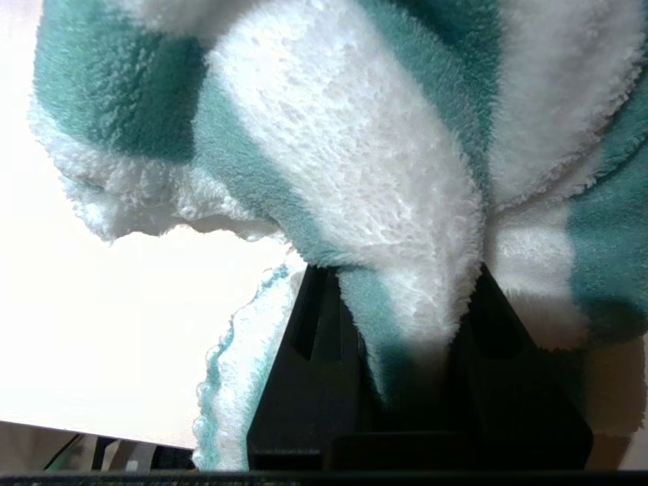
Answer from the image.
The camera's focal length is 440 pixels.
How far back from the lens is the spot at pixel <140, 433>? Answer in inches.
10.5
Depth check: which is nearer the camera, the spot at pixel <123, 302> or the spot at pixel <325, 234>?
spot at pixel <325, 234>
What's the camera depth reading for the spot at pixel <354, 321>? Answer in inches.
3.4
